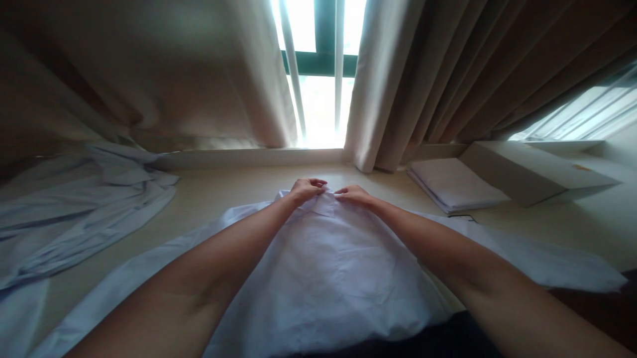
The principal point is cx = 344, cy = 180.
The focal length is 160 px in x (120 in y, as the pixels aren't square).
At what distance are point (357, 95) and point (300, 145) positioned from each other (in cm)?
35.1

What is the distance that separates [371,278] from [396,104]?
1.766 ft

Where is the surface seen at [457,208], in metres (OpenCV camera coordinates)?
(0.324, 0.108, 0.452)

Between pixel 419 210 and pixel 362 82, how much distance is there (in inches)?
20.28

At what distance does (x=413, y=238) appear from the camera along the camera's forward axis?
0.837 feet

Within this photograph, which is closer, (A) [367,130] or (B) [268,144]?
(A) [367,130]

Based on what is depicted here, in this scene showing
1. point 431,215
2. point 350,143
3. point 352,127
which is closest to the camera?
point 431,215

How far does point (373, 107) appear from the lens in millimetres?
425

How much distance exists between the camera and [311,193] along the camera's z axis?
386mm

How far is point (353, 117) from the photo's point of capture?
19.37 inches

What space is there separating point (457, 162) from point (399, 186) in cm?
24.1

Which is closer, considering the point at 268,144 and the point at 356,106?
the point at 356,106

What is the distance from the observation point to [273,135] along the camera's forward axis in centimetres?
54.1

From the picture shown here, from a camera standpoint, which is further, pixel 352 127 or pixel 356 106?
pixel 352 127

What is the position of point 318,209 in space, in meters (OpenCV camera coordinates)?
(-0.075, 0.110, 0.439)

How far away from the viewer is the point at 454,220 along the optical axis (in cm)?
44.6

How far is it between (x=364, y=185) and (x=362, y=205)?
11.02 inches

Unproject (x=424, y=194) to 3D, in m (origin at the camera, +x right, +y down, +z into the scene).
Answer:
(0.272, 0.064, 0.539)

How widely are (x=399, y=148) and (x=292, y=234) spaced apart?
0.472 metres

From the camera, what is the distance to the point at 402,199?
54.6cm

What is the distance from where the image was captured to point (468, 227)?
427mm

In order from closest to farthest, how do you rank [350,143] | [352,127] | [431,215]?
[431,215] → [352,127] → [350,143]

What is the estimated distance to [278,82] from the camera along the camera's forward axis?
0.441m
